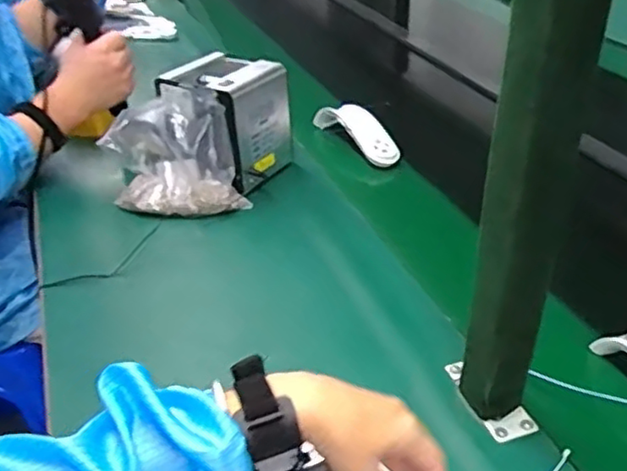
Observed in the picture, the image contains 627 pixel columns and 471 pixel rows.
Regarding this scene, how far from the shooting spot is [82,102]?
38.50 inches

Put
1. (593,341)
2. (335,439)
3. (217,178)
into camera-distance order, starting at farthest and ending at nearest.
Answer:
(217,178), (593,341), (335,439)

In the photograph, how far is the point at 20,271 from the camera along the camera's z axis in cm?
99.5

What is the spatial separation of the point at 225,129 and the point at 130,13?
914mm

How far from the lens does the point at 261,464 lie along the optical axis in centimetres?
37.9

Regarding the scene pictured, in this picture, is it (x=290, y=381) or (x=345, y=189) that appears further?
(x=345, y=189)

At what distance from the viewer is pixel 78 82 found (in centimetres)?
96.6

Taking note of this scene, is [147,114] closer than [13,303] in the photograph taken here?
Yes

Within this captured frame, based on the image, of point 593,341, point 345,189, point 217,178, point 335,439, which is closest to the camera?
point 335,439

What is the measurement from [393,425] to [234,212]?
49.9 centimetres

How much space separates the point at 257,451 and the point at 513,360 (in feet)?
0.770

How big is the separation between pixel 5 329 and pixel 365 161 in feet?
1.975

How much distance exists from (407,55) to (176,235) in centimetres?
169.9

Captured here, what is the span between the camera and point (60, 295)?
74.7 centimetres

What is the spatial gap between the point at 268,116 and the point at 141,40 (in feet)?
2.349

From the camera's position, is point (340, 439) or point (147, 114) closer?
point (340, 439)

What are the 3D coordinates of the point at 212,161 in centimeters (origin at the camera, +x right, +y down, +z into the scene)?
(-12.3, -8.7, 83.9)

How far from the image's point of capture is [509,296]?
46.8 centimetres

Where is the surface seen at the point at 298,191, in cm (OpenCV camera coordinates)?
(-1.8, -5.7, 91.6)

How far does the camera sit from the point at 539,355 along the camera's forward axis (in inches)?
23.51

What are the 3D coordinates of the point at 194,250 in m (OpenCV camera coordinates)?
(-0.140, 0.022, 0.789)

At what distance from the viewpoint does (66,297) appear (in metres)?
0.748

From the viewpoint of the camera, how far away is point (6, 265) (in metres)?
0.990
